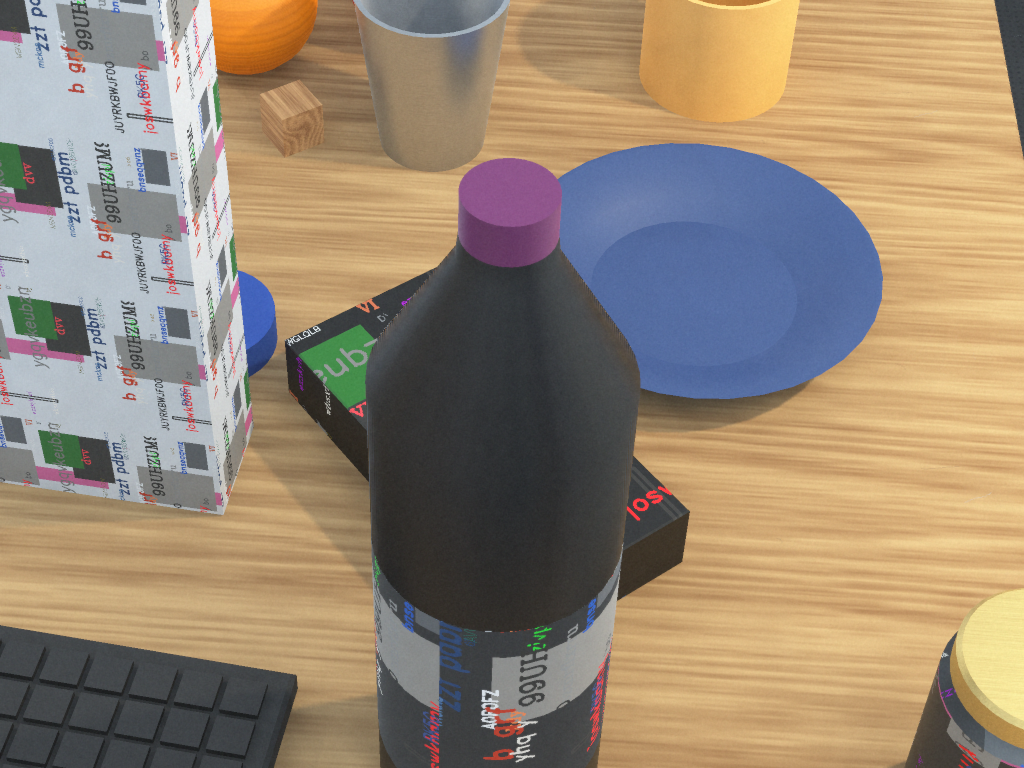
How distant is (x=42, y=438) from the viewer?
33.51 inches

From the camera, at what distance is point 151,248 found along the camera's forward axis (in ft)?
2.47

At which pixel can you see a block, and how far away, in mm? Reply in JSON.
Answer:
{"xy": [292, 118], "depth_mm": 1024}

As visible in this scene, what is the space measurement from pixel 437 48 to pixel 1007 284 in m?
0.32

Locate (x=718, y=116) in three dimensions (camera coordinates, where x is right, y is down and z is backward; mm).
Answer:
(114, -148, -1068)

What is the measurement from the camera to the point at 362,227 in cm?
100.4

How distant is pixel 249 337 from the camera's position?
0.92 meters

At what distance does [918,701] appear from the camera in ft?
2.67

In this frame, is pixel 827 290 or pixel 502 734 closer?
pixel 502 734

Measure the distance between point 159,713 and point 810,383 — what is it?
1.162ft

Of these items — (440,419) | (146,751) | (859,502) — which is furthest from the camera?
(859,502)

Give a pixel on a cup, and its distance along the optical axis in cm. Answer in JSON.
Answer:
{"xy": [432, 76], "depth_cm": 97.8}

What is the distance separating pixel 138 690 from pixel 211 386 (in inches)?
5.11

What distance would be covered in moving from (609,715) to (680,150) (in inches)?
13.44

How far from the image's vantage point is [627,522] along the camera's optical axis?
827 mm

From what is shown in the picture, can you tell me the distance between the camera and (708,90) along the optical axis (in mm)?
1055

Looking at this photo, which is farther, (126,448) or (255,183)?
(255,183)

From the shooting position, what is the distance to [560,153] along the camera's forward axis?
3.442 feet

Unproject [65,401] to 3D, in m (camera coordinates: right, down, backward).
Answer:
(-0.192, 0.008, -0.830)
